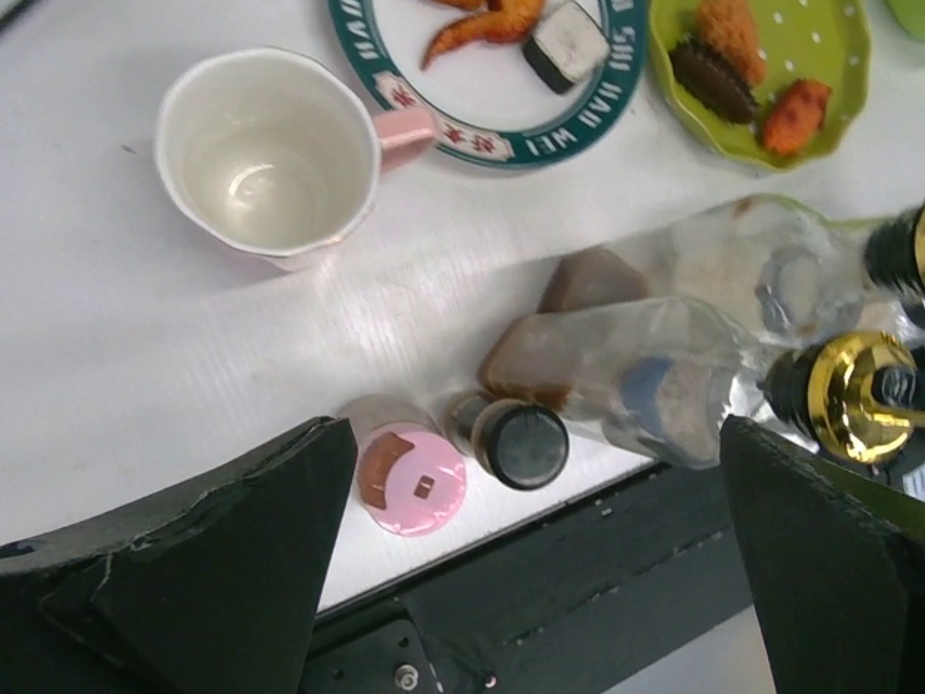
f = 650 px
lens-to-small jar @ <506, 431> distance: 29.8 centimetres
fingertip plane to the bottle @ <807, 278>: 8.5 centimetres
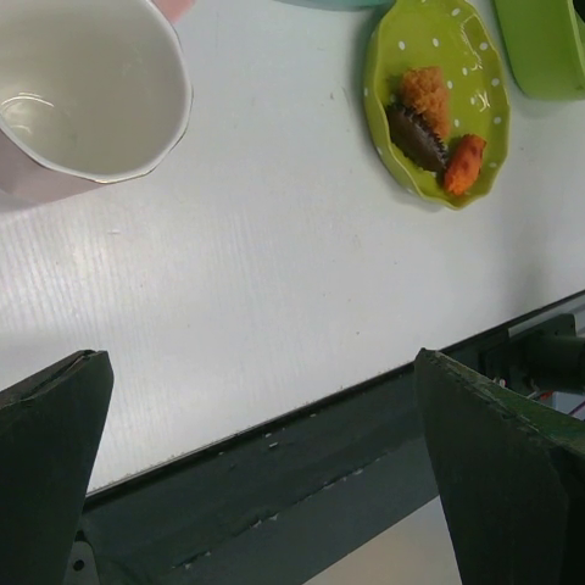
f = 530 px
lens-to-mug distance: 27.5 centimetres
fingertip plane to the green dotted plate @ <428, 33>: 40.4 centimetres
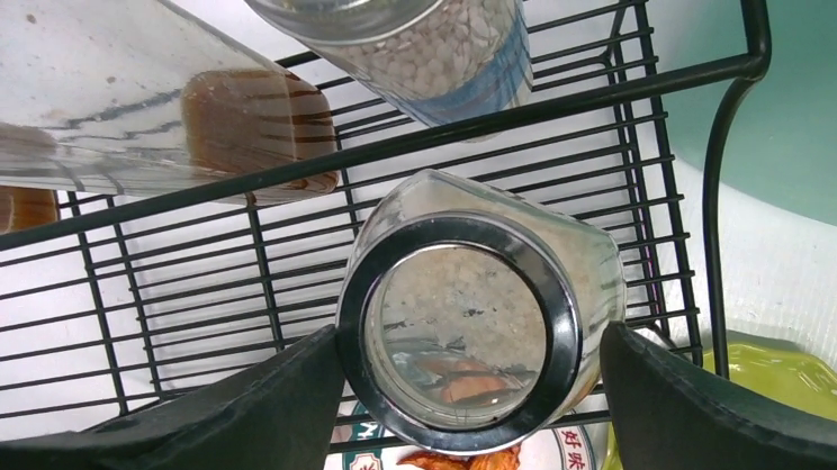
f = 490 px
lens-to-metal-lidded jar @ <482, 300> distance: 12.8 centimetres
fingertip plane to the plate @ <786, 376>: 8.0 centimetres
